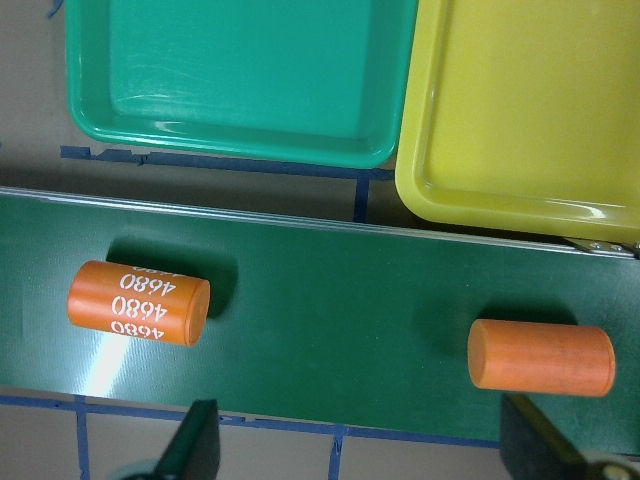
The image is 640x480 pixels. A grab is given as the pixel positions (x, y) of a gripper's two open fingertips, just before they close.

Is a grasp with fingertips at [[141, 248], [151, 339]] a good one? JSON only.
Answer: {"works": true}

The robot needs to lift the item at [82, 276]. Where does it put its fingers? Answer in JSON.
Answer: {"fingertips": [[155, 244], [205, 350]]}

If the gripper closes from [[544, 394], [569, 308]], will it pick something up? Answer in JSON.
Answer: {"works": true}

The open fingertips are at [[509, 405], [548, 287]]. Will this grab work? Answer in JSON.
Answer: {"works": true}

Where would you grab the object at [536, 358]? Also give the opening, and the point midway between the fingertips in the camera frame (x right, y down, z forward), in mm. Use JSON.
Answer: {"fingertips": [[524, 392], [541, 305]], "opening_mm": 65, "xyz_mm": [145, 76, 320]}

